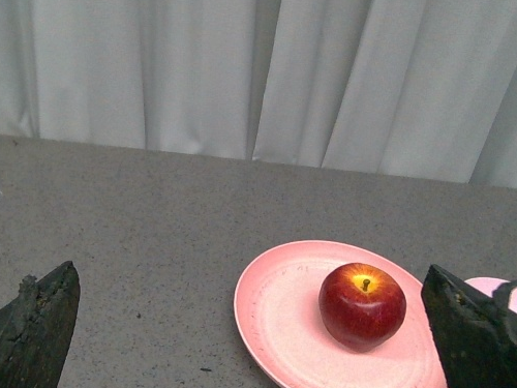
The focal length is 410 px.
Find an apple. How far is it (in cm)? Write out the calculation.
Position in the image: (362, 304)
Endpoints: (331, 334), (389, 275)
Apparent size = sqrt((389 - 331)^2 + (334 - 275)^2) = 83 px
Real size ≈ 8.1 cm
Distance from the camera = focal length * real size / apparent size = 410 * 8.1 / 83 = 40.0 cm
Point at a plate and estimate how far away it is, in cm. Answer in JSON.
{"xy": [392, 382], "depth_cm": 39.1}
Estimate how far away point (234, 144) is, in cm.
74.8
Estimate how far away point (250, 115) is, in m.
0.727
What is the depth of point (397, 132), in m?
0.708
